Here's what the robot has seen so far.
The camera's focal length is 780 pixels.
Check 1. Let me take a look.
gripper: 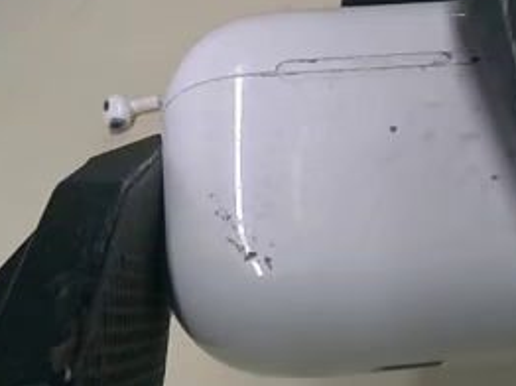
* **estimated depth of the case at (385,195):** 8.0 cm
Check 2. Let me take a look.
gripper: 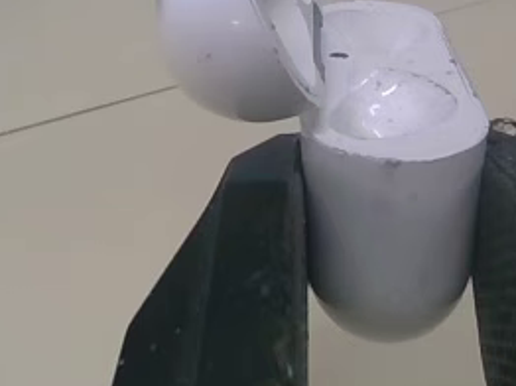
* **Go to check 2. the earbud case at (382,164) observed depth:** 7.7 cm
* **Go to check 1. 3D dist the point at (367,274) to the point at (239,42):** 3.1 cm
